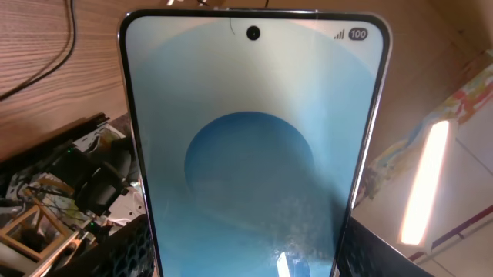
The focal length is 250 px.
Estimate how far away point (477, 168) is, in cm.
236.1
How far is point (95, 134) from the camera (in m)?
0.55
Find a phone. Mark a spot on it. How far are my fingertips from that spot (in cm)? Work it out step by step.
Where the fingertips would meet: pixel (244, 227), depth: about 9.5 cm
Phone: pixel (254, 81), depth: about 6.8 cm
Forward = object depth - fingertip depth = 6.8 - 9.5 = -2.7 cm
Right of the fingertips: about 0.3 cm
Down from the fingertips: about -4.9 cm
Straight-line distance = sqrt(forward^2 + right^2 + down^2) = sqrt((-2.7)^2 + 0.3^2 + (-4.9)^2) = 5.6 cm
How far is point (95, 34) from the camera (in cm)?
35.5
